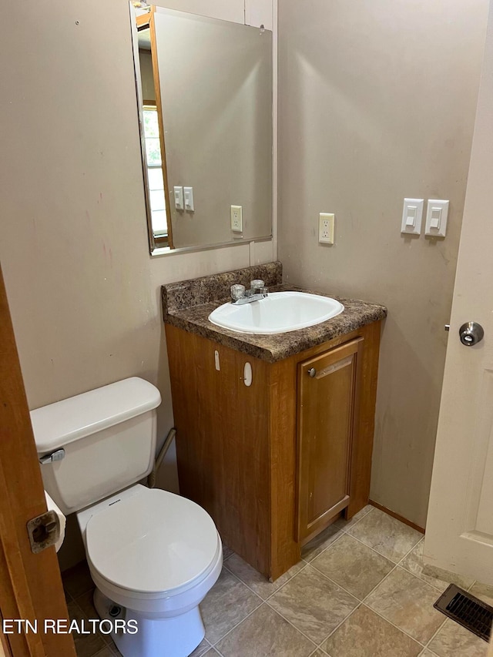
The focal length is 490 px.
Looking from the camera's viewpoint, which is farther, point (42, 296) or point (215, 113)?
point (215, 113)

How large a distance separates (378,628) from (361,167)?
152 cm

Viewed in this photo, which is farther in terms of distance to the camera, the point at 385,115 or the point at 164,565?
the point at 385,115

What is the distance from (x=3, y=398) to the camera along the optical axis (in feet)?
1.81

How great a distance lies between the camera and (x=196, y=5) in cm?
163

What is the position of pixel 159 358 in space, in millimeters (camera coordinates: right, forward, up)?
(-329, 1834, -113)

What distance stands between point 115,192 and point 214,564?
1.16 metres

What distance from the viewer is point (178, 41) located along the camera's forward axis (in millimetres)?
1624

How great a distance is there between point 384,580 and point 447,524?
0.98 feet

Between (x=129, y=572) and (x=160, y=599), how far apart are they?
113 mm

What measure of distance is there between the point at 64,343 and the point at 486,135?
136cm

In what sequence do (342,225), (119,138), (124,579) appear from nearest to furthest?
(124,579) → (119,138) → (342,225)

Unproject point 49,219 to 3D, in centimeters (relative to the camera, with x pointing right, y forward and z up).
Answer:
(-59, 145, 33)

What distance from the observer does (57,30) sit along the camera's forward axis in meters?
1.35

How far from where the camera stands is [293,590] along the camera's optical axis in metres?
1.68

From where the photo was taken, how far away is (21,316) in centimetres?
146

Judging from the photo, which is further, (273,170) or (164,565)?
(273,170)

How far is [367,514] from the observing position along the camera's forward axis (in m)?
2.02

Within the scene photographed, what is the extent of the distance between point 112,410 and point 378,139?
1.25 metres

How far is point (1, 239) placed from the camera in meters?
1.38

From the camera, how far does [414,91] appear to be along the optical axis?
1.52m

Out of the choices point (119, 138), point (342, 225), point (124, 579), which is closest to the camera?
point (124, 579)

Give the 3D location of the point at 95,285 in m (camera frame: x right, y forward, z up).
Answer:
(-0.50, 1.59, 0.14)
